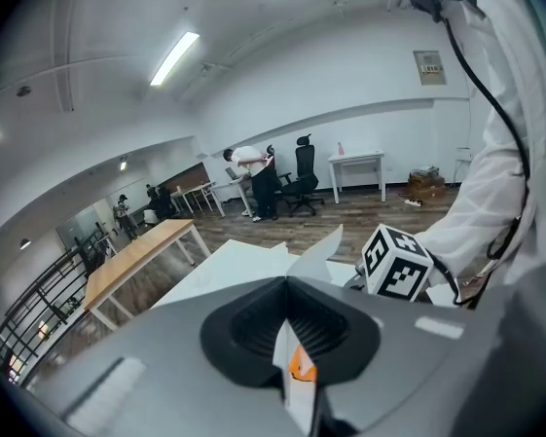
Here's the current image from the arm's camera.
Which object has the greater depth, the swivel chair @ x=303, y=169 or the spot at x=243, y=140? -> spot at x=243, y=140
From the camera's point of view, which is nearer: the spot at x=225, y=179 or the person @ x=262, y=184? -> person @ x=262, y=184
From the white desk @ x=357, y=159, how far is the spot at x=190, y=166, in m? No need to be exact. Digits only. -> 3.9
Which is further into the scene, the spot at x=190, y=166 or the spot at x=381, y=216? -> spot at x=190, y=166
Which is at less depth: the spot at x=250, y=200 or the spot at x=352, y=236? -> spot at x=352, y=236
Tell me which of the spot at x=218, y=222 and the white desk @ x=357, y=159 is more distant from the lens. -> spot at x=218, y=222
